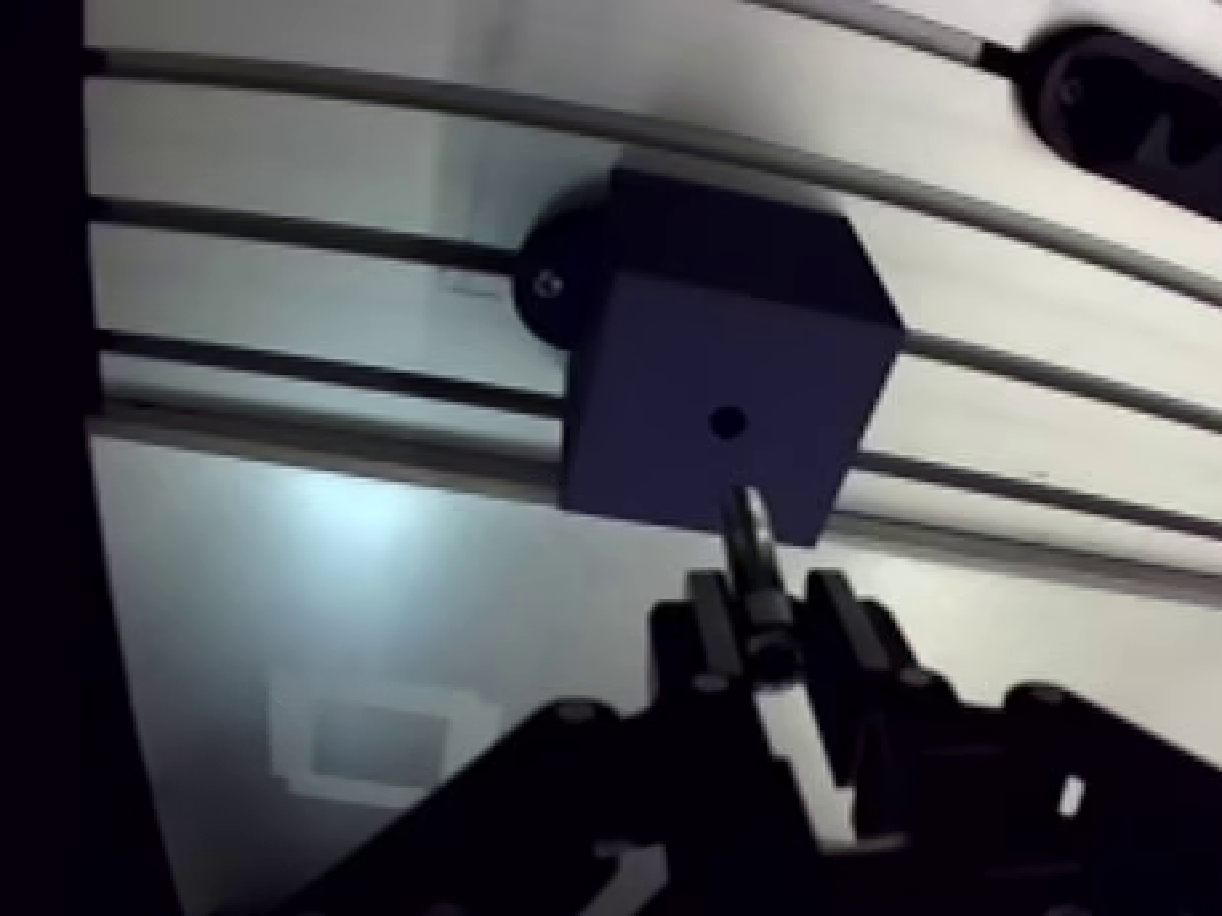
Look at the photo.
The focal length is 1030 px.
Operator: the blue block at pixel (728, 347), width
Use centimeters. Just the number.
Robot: 7.7
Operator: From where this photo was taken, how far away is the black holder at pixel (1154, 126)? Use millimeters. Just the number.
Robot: 235
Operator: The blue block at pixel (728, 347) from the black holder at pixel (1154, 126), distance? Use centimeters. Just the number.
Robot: 13.9
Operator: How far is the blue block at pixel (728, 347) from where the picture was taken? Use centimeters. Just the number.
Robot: 24.7
